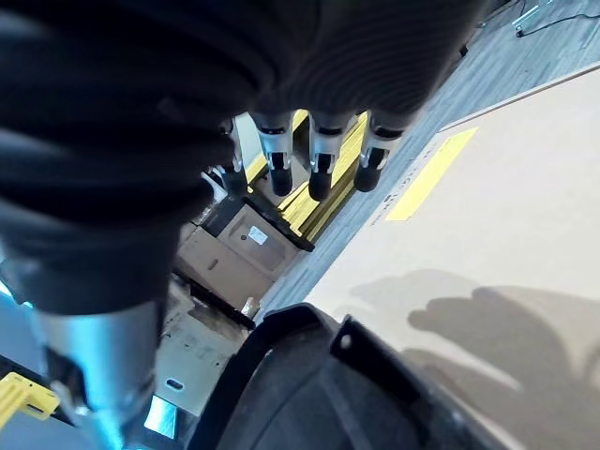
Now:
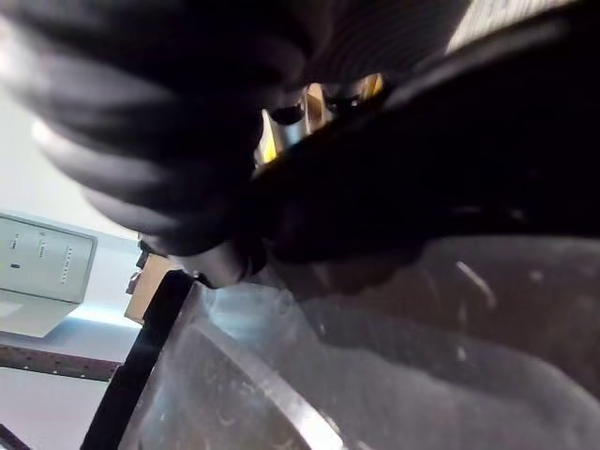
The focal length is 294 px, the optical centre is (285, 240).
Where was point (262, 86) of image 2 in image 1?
on the gripper
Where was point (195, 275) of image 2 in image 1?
on the gripper
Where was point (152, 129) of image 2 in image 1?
on the gripper
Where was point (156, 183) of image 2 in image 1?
on the gripper
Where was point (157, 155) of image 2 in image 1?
on the gripper
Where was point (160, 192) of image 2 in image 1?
on the gripper
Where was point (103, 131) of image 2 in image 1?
on the gripper
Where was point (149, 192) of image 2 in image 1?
on the gripper
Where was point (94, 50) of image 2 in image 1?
on the gripper
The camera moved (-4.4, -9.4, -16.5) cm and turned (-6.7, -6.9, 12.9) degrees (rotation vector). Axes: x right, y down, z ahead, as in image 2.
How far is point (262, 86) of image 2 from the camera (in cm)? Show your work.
Same point in image 1: it moves with the camera, so can't triangulate
Estimated depth ≈ 5.8 cm
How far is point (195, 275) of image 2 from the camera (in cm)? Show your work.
Same point in image 1: it moves with the camera, so can't triangulate
Estimated depth ≈ 9.9 cm
